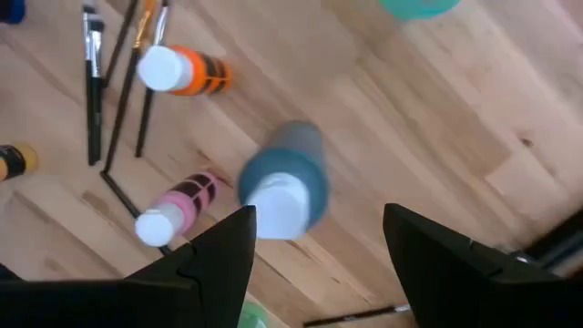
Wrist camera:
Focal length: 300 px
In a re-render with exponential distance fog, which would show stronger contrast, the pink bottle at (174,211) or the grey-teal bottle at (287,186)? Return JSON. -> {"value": "the grey-teal bottle"}
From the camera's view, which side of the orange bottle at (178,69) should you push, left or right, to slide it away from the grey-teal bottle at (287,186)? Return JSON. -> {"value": "right"}
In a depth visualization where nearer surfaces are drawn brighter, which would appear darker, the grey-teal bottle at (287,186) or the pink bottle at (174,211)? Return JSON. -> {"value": "the pink bottle"}
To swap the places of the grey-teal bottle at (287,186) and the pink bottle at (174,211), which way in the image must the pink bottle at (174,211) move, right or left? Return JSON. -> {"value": "right"}
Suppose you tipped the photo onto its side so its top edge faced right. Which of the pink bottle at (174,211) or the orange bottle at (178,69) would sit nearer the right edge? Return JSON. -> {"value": "the orange bottle"}
